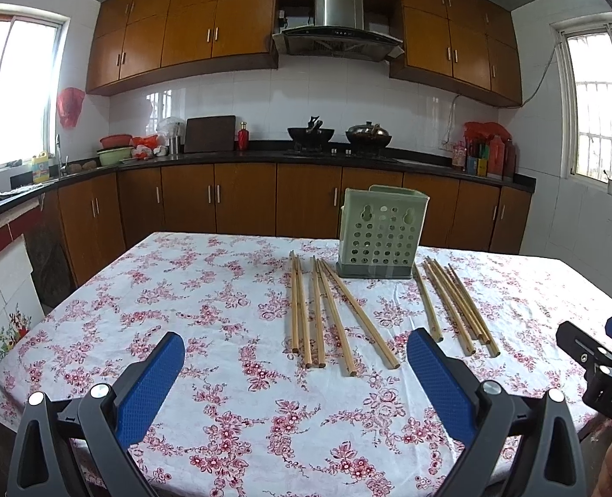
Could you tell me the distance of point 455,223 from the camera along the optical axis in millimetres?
1625

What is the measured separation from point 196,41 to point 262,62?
521mm

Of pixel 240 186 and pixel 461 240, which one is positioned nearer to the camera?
pixel 240 186

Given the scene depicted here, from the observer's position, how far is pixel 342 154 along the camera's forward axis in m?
1.645

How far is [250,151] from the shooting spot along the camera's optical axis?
1.854m

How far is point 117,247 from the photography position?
5.223 feet

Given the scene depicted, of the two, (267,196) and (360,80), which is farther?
(360,80)

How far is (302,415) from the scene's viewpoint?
0.194 meters

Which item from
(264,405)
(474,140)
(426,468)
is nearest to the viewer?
(426,468)

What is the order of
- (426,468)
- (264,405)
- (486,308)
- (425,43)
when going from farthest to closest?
(425,43), (486,308), (264,405), (426,468)

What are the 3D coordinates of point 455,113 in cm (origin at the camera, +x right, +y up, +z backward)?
(131.5, 118.3, -186.4)

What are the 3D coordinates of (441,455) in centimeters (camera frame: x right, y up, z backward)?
(11.3, -16.6, -14.7)

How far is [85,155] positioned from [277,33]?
1850 mm

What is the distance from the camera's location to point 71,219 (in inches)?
43.26

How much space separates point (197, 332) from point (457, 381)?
0.920 feet

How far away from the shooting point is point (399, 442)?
16.6cm

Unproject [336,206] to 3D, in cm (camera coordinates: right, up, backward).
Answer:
(18.5, 25.3, -160.4)

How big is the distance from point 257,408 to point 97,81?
2.576 meters

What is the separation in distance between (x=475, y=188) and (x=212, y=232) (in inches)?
70.26

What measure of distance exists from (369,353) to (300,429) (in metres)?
0.119

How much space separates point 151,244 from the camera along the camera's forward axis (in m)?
0.516

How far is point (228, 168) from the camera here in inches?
59.39

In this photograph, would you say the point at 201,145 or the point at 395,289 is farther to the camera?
the point at 201,145
